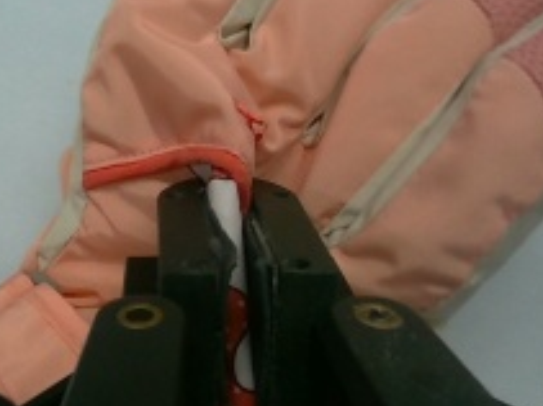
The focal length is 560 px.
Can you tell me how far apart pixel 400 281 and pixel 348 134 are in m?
0.03

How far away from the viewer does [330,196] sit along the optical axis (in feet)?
0.33

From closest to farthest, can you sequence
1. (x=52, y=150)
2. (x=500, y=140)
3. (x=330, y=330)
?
(x=330, y=330) → (x=500, y=140) → (x=52, y=150)

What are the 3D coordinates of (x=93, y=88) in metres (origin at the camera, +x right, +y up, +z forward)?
(-0.033, 0.021, 0.100)

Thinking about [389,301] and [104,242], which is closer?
[389,301]

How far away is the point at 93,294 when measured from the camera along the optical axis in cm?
10.1

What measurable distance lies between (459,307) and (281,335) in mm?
80

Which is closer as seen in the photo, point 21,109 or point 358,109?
point 358,109

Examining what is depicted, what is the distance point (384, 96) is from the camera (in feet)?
0.33

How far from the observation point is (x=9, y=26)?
0.596 ft

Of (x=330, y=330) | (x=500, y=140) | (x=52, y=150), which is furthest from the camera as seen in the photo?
(x=52, y=150)

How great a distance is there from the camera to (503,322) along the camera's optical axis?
146 mm

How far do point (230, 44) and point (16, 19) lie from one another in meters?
0.12

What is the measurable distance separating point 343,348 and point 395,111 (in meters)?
0.05

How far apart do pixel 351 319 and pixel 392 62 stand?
48 mm

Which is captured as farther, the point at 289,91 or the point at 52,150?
the point at 52,150

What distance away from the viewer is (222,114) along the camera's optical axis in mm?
95

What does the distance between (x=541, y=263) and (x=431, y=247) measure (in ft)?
0.23

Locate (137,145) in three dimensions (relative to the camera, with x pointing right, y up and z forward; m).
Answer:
(-0.024, 0.010, 0.098)

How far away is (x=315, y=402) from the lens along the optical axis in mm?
80

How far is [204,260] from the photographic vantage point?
0.08 meters

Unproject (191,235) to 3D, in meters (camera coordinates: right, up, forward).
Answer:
(-0.012, -0.005, 0.084)

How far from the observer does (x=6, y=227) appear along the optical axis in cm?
14.9
